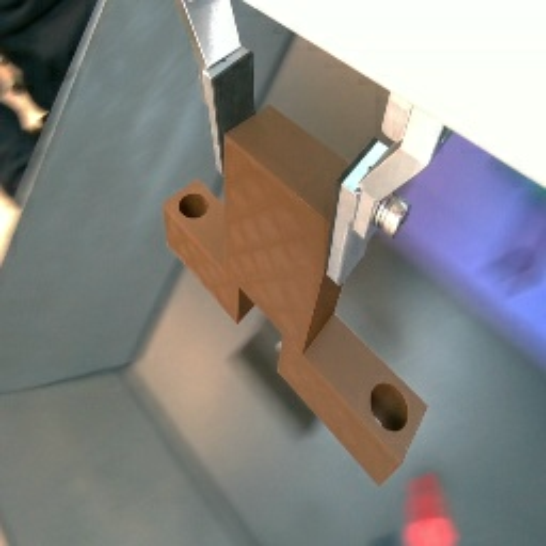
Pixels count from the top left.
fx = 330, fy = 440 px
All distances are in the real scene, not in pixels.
Based on this photo, what's the distance between the spot at pixel [239, 463] and the spot at pixel [248, 478]?
The vector from the spot at pixel [239, 463] to the spot at pixel [248, 478] has a length of 0.7 inches.
Give me the range from the camera to the spot at pixel [214, 525].
The spot at pixel [214, 525] lies at roughly 17.4 inches from the camera.
Next, the distance between the spot at pixel [254, 391] and the spot at pixel [288, 434].
Going straight from the spot at pixel [254, 391] to the spot at pixel [288, 434] covers 2.4 inches.
depth from camera for the spot at pixel [340, 530]
The camera sees the spot at pixel [340, 530] at a depth of 15.8 inches.
How far away from the viewer does the spot at pixel [239, 463] sit?
The spot at pixel [239, 463] lies at roughly 18.0 inches from the camera.
